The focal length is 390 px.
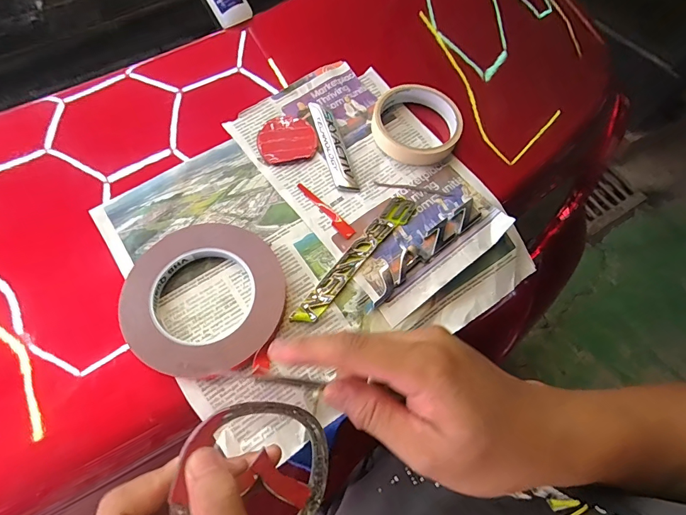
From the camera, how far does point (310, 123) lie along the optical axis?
38.9 centimetres

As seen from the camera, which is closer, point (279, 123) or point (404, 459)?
point (404, 459)

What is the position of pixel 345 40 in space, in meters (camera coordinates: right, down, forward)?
(0.010, -1.030, 1.832)

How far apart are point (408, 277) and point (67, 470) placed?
0.427m

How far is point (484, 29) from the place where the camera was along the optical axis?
1271 mm

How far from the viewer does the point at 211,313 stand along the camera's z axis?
1.020 feet

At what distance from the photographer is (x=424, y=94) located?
0.402 metres

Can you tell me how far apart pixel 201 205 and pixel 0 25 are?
276 mm

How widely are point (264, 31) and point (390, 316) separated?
7.117 ft

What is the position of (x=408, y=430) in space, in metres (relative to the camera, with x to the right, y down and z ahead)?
(0.035, 0.092, 0.206)

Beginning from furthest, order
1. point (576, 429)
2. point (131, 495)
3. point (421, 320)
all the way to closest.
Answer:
point (421, 320), point (576, 429), point (131, 495)

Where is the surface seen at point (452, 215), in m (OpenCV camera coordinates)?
(0.101, -0.039, 0.355)

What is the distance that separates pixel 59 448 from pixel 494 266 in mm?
487

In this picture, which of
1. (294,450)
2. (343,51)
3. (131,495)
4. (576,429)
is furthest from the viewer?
(343,51)

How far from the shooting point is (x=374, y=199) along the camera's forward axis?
363 mm

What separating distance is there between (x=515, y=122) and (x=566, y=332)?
821 mm

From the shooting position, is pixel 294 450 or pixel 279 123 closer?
pixel 294 450

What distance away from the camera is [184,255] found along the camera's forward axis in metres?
0.321

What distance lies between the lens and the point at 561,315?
1511 millimetres

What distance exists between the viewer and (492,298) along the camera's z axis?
34.4 centimetres

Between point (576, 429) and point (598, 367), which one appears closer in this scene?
point (576, 429)

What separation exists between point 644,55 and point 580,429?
2017 millimetres

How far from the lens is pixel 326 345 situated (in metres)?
0.204
